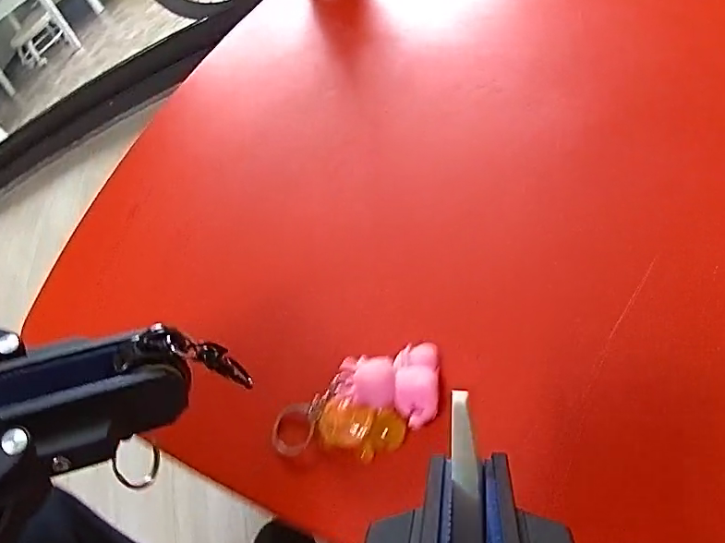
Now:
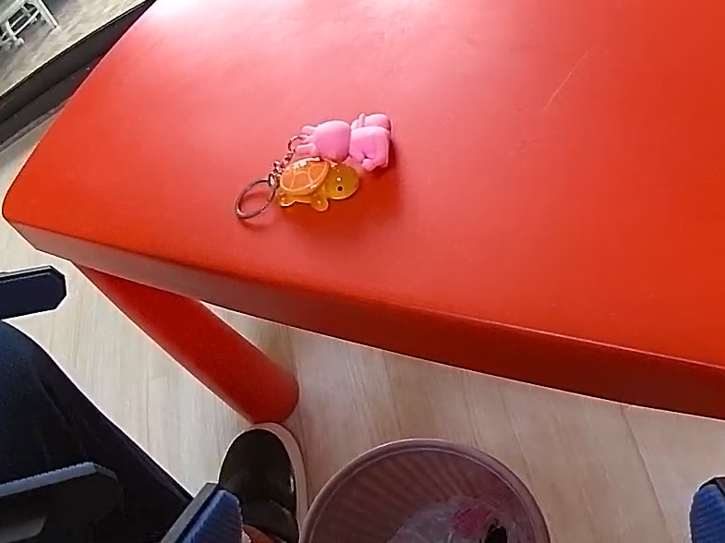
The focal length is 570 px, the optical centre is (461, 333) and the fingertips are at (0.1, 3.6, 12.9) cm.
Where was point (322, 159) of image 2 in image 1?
[367, 405]
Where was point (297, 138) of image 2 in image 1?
[338, 377]
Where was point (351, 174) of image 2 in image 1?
[397, 424]
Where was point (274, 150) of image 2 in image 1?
[312, 362]
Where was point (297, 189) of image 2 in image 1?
[341, 435]
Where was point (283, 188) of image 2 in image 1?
[325, 430]
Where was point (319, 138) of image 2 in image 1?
[362, 381]
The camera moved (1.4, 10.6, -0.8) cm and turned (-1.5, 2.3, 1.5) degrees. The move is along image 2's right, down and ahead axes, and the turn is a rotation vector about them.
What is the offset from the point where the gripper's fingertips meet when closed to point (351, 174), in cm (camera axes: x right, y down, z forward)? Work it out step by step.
In image 1: (397, 424)
Lens distortion: small
Corrected for the turn = (397, 424) rotated by (1.5, -2.3, -1.5) degrees = (376, 411)
Parallax in y = 411 - 174 = 237 px
Pixels from centre = 411 - 333 = 78 px
Depth = (focal length × move down - pixels from centre × move ahead) / parallax = (570 × 10.6 - 78 × (-0.8)) / 237 = (6042 - (-62.4)) / 237 = 6104.4 / 237 = 25.8 cm
Right of the camera ≈ -5.2 cm
Down from the camera ≈ -7.5 cm
Offset = (right, down, depth) - fingertips = (-5.2, -7.5, 25.8) - (0.1, 3.6, 12.9) = (-5.3, -11.1, 12.9) cm
Would the fingertips close on that exact spot? no
